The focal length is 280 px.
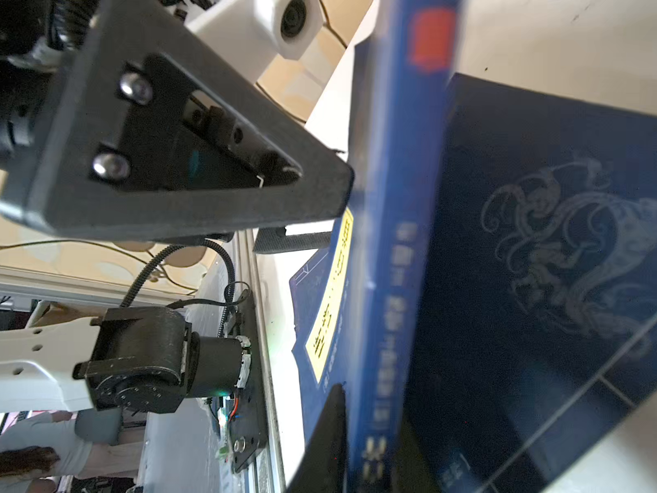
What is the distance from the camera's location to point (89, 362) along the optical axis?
0.940 feet

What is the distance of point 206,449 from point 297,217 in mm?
447

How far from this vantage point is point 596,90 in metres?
0.125

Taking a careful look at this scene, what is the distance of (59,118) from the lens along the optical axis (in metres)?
0.083

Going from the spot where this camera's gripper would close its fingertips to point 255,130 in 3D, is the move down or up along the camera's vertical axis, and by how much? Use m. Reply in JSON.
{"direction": "up", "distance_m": 0.082}

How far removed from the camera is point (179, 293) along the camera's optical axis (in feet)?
2.353

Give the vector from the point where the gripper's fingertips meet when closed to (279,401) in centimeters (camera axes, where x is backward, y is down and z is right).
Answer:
(-20.9, 10.5, -6.2)

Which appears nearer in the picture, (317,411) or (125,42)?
(125,42)

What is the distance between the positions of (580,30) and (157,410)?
18.36 inches

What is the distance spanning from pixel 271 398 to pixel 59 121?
0.985ft

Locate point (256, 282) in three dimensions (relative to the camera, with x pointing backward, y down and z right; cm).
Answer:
(-43.2, 5.0, -10.6)

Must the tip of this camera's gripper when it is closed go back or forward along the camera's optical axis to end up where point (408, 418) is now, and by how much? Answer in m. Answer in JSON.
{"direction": "forward", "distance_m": 0.058}

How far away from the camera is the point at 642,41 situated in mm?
115

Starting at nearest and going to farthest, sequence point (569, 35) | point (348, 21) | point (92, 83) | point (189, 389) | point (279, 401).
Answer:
1. point (92, 83)
2. point (569, 35)
3. point (279, 401)
4. point (189, 389)
5. point (348, 21)

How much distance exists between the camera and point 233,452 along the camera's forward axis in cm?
33.1

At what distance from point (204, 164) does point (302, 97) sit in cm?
44.1

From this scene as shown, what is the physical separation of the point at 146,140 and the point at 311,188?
5.3 centimetres

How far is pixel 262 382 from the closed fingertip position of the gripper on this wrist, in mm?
272

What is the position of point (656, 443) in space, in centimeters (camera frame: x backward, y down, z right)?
(-8.9, 6.7, 11.9)

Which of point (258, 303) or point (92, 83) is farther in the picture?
point (258, 303)

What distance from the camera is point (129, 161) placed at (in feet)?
0.300

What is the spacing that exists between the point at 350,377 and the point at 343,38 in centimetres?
52.7

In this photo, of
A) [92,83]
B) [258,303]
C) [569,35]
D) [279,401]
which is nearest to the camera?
[92,83]

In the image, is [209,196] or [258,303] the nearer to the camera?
[209,196]

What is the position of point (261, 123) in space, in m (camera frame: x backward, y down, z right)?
(-0.085, -0.035, -0.020)

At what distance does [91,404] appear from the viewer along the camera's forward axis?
0.957 feet

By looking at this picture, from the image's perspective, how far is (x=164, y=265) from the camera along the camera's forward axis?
65.8 centimetres
